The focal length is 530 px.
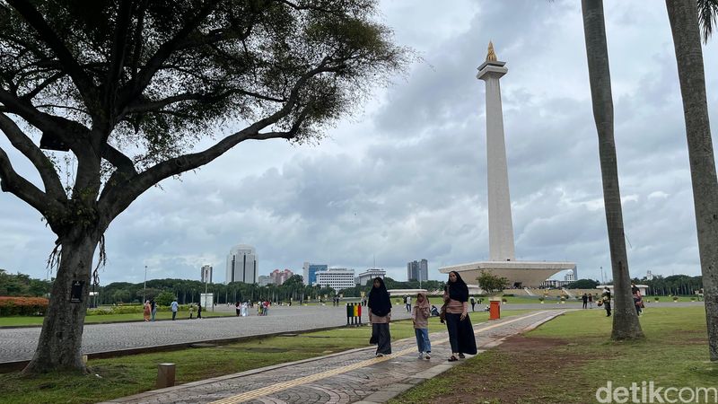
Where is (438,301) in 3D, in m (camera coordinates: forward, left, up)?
(63.06, -9.48, -11.83)

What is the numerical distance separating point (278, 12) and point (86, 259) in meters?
6.96

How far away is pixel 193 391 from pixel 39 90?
7.92 meters

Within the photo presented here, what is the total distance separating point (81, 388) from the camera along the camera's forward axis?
7598 mm

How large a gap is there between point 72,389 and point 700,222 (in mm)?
9645

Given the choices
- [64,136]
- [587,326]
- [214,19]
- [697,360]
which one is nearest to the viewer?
[697,360]

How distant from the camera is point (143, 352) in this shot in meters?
13.3

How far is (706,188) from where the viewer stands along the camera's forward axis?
8.16m

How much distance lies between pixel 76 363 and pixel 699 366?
9550 millimetres

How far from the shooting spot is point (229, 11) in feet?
37.5

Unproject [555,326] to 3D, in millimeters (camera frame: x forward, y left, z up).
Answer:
(20094, -7455, -4726)

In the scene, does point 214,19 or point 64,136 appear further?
point 214,19

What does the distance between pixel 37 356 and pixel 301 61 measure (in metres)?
8.85

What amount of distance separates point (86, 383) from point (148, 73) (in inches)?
242

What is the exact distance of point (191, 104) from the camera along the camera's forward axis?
13.2 meters

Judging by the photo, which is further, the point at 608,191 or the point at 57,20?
the point at 608,191

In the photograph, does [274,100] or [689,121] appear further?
[274,100]

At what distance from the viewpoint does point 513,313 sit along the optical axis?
34.2 metres

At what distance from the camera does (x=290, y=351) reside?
42.0 feet

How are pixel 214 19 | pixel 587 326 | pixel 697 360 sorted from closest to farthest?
pixel 697 360
pixel 214 19
pixel 587 326

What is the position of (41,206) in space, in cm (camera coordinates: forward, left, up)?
(884, 530, -7)

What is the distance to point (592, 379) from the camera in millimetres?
7121

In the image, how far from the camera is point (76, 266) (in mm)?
9141
